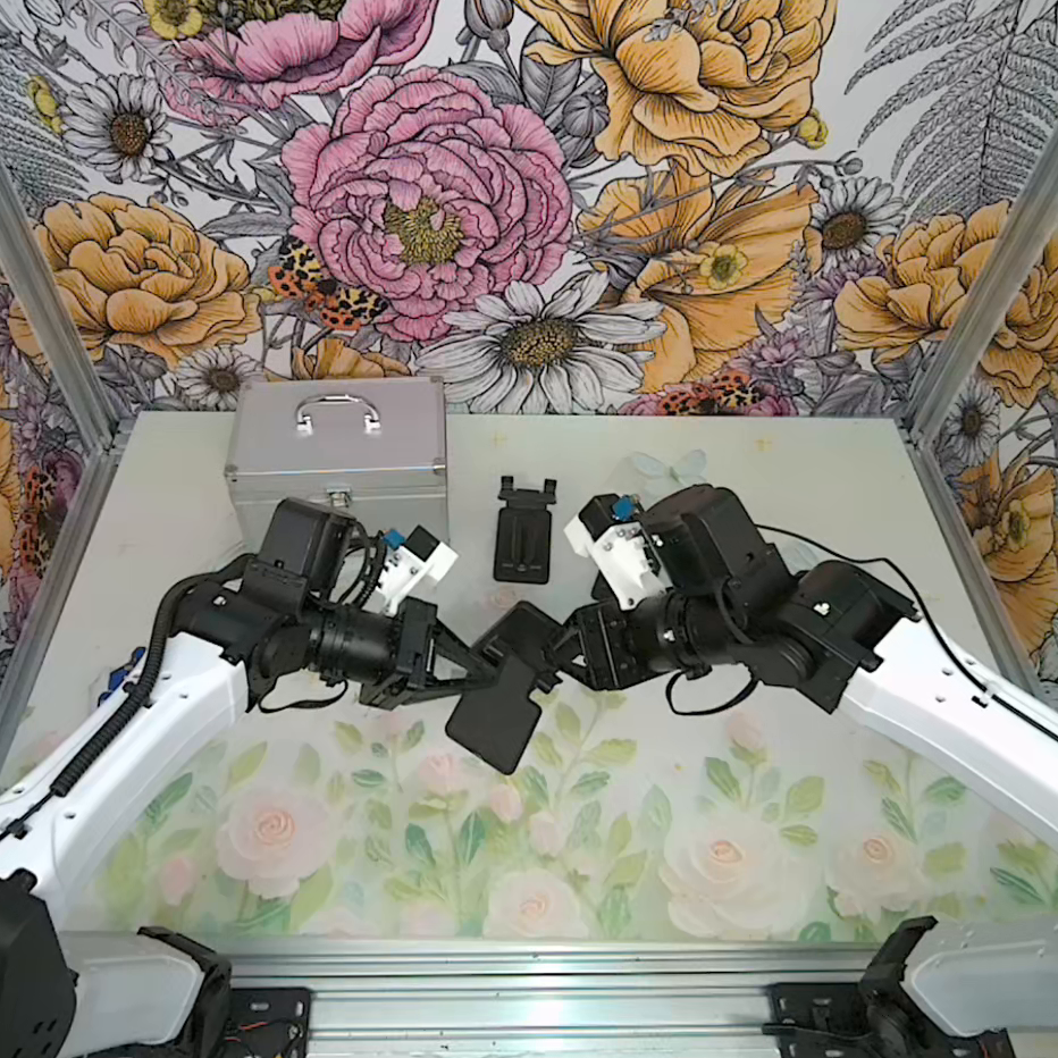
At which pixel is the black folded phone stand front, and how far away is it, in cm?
(523, 529), 102.9 cm
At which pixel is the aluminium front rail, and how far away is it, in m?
(437, 1032), 0.771 m
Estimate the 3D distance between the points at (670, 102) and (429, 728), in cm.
72.6
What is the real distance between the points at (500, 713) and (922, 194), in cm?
79.0
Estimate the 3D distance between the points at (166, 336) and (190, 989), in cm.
81.1
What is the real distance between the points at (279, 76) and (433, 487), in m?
0.47
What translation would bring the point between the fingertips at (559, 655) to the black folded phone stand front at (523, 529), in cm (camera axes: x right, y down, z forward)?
-1.6, -9.9, 28.6
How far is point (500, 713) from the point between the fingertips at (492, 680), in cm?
2.9
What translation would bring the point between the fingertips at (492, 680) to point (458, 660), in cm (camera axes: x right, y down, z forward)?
-2.9, -1.8, -0.7
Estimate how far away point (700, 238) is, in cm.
105.7
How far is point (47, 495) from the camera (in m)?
1.14
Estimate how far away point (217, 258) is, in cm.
106.4
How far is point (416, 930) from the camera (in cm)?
81.3
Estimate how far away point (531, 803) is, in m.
0.89
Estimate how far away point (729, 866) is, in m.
0.86
